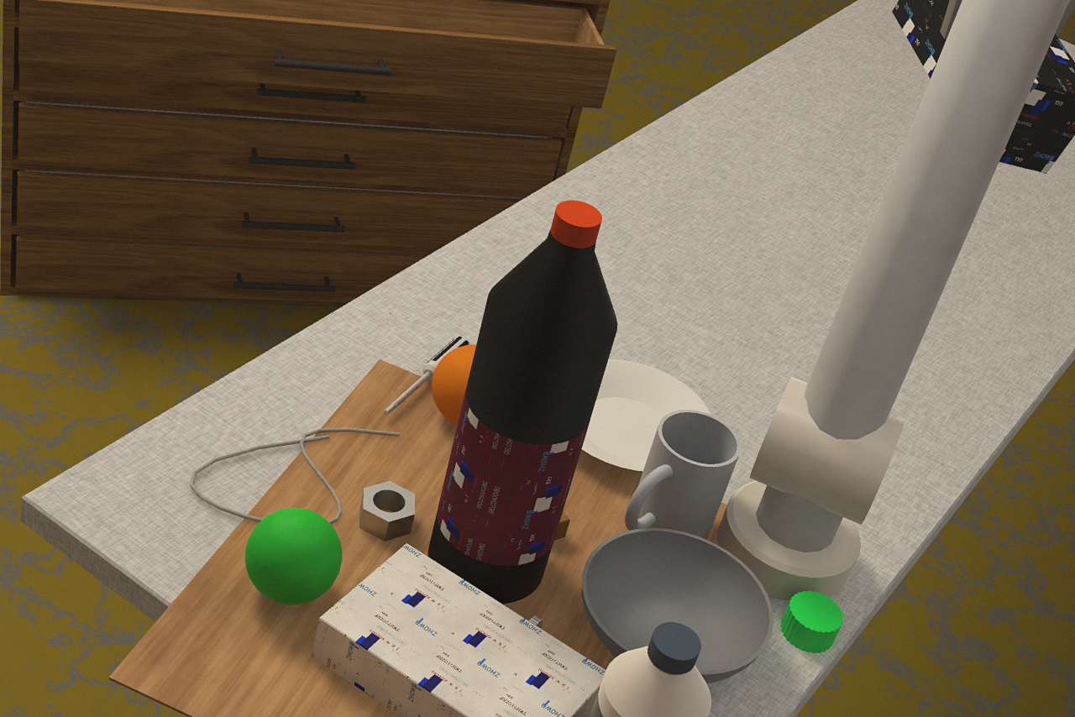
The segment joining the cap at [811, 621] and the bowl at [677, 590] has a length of 0.3 ft.
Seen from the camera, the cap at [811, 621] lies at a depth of 3.9 ft.
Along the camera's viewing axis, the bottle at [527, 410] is 3.5 ft out.
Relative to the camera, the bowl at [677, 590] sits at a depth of 4.0 ft.
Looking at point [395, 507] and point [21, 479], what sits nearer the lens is point [395, 507].
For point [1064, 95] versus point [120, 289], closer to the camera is point [1064, 95].
